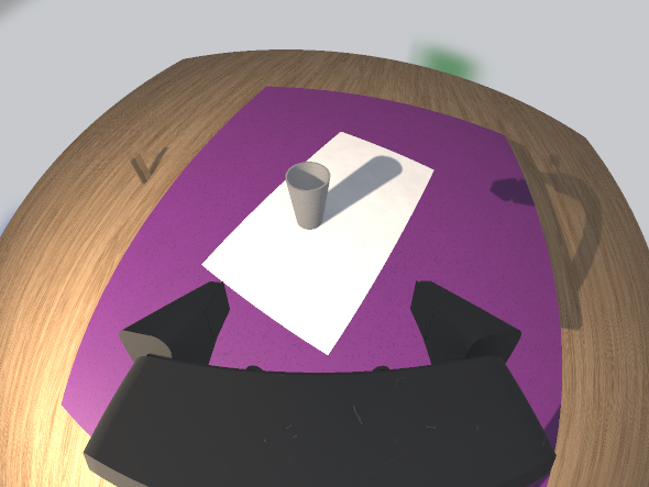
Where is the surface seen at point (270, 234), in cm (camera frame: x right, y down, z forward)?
(-10.0, -1.6, 46.3)

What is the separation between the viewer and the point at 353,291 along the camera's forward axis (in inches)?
15.92

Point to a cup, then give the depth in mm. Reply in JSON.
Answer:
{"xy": [308, 199], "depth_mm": 390}

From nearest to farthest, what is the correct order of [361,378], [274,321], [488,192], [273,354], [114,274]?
[361,378] → [273,354] → [274,321] → [114,274] → [488,192]

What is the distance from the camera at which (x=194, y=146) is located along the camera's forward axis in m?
1.979

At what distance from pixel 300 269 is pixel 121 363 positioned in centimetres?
37.3

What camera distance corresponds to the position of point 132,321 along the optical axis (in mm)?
356

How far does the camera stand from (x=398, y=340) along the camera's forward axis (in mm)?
360

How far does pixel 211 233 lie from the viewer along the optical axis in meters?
0.464

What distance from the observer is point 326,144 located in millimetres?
620

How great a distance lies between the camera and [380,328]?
0.372m

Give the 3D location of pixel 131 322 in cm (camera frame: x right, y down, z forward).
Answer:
(-35.0, 14.3, 35.5)

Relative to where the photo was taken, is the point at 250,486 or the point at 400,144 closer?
the point at 250,486

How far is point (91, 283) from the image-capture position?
4.018 ft

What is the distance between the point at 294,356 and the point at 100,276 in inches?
68.39

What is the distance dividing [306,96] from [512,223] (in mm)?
753

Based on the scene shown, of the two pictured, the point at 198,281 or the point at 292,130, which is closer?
the point at 198,281

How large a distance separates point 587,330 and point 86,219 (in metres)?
4.097
